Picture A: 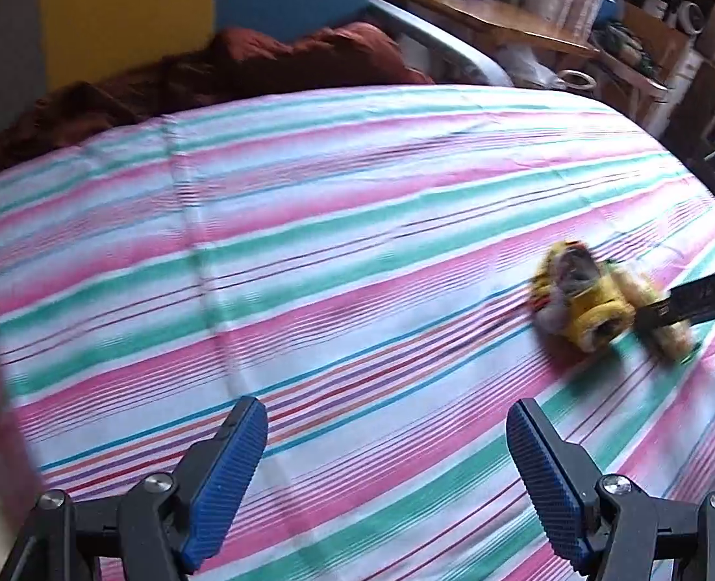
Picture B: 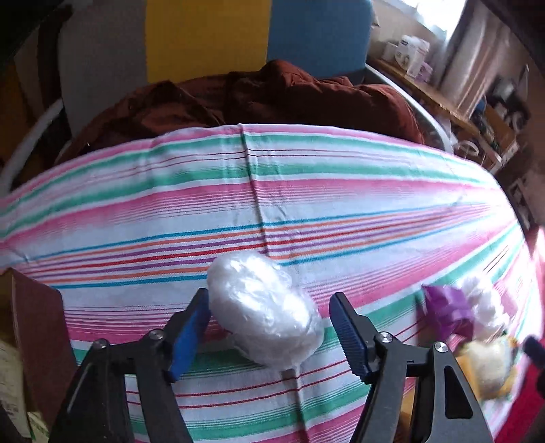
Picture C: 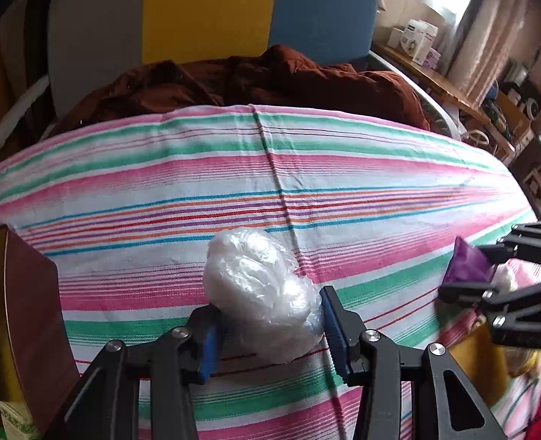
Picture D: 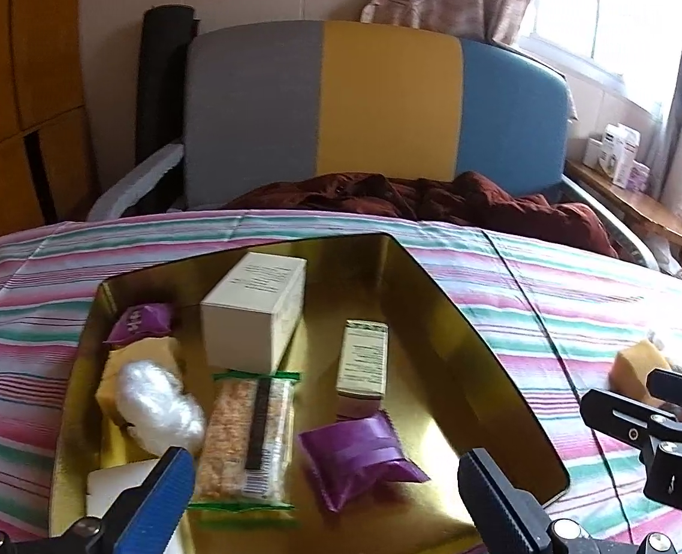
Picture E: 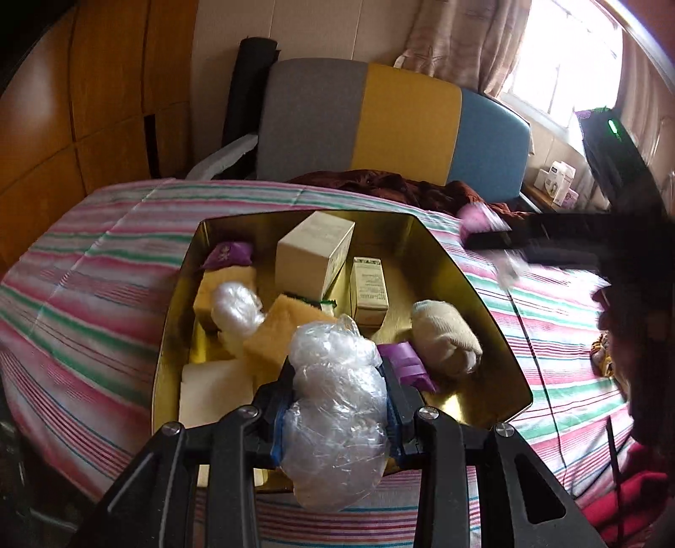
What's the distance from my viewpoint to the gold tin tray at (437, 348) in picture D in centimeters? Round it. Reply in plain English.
Maybe 30 centimeters.
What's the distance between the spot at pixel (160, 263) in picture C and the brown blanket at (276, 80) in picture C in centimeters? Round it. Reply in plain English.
I get 46 centimeters.
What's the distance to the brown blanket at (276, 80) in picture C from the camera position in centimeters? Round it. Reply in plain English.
The camera is 43 centimeters from the brown blanket at (276, 80) in picture C.
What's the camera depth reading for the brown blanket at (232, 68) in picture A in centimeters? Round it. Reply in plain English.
Approximately 53 centimeters.
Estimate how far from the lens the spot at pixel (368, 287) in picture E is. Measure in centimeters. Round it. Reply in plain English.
The depth is 25 centimeters.
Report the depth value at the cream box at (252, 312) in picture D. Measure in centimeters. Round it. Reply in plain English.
I'd say 23 centimeters.
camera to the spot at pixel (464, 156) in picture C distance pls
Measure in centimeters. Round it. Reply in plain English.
30 centimeters.
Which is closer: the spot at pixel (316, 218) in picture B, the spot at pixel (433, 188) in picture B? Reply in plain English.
Closer: the spot at pixel (316, 218) in picture B
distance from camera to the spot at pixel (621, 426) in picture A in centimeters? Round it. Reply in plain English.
20 centimeters from the camera.
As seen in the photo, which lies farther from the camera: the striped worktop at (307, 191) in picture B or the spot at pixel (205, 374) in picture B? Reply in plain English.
The striped worktop at (307, 191) in picture B is farther.
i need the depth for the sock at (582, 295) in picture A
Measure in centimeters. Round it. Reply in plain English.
Roughly 22 centimeters.
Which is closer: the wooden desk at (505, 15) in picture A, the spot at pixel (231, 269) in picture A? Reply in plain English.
Going with the spot at pixel (231, 269) in picture A.
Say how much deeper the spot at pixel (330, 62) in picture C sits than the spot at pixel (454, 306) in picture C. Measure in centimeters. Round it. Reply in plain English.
Close to 49 centimeters.
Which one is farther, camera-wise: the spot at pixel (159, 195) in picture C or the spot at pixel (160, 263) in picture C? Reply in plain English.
The spot at pixel (159, 195) in picture C, I'd say.
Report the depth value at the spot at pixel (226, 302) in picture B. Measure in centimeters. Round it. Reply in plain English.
I'd estimate 8 centimeters.
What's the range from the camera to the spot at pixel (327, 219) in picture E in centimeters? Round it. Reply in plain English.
I'd estimate 28 centimeters.
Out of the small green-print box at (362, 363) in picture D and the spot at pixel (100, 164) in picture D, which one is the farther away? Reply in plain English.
The spot at pixel (100, 164) in picture D sits farther back.
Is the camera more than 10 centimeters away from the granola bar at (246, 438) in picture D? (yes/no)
yes
